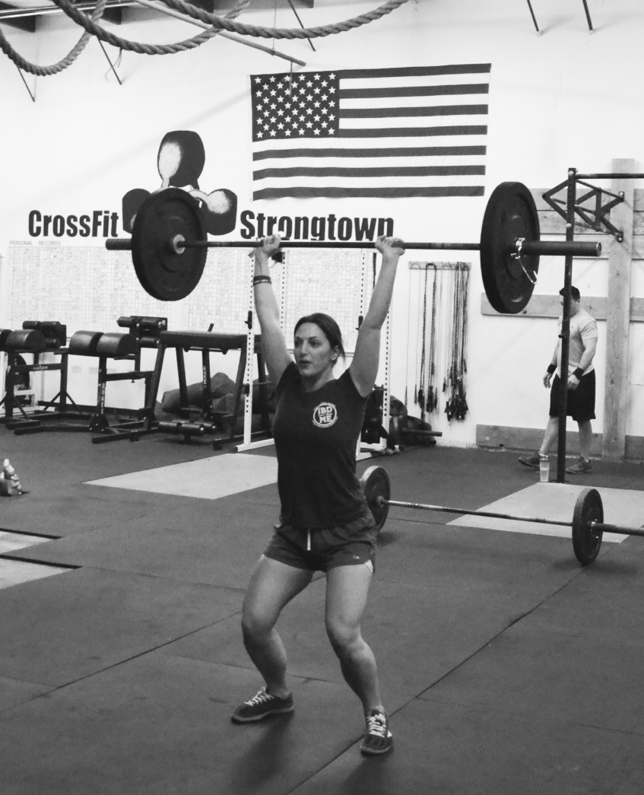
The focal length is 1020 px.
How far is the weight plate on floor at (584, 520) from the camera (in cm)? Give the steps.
Edges: (587, 489), (587, 565)
Physical size ≈ 35.5 cm
Apparent size = 565 - 489 = 76 px
Depth = focal length × physical size / apparent size = 1020 × 35.5 / 76 = 476.4 cm
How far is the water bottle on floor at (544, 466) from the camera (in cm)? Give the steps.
Edges: (544, 454), (544, 482)
Physical size ≈ 19.0 cm
Apparent size = 482 - 454 = 28 px
Depth = focal length × physical size / apparent size = 1020 × 19.0 / 28 = 692.1 cm
